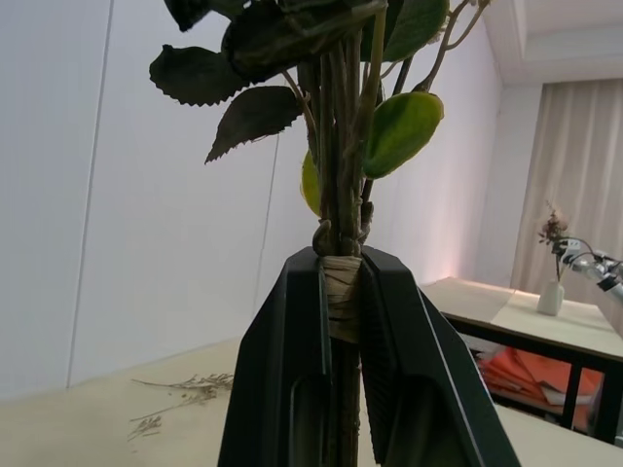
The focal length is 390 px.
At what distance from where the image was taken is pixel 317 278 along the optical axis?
0.08 metres

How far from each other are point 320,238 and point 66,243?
0.50 m

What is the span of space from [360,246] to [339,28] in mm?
50

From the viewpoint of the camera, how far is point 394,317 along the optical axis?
0.221 ft

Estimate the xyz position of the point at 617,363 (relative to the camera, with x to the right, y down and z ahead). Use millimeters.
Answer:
(749, 316, 918)

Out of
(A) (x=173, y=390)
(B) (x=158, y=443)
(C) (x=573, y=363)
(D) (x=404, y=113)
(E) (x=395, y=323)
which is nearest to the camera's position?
(E) (x=395, y=323)

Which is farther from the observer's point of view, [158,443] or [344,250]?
[158,443]

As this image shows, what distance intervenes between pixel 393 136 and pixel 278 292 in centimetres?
4.4

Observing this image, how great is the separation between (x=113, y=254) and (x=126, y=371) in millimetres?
164

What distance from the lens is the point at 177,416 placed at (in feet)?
1.48

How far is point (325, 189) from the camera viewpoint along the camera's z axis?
0.09 m

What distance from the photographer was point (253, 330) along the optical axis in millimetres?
69

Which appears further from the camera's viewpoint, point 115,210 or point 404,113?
point 115,210

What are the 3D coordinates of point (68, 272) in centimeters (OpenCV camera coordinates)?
(-31.4, 5.1, 49.6)

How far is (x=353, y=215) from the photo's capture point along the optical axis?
9.3 cm

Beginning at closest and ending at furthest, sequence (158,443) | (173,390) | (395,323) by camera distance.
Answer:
(395,323) < (158,443) < (173,390)

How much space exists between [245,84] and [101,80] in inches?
18.84

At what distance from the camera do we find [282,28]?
0.259 ft

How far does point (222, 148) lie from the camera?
114 mm

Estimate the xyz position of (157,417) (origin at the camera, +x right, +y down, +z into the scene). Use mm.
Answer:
(-177, 214, 441)

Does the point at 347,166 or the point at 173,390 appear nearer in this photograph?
the point at 347,166

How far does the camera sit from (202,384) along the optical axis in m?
0.53

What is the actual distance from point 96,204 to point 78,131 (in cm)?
9.5
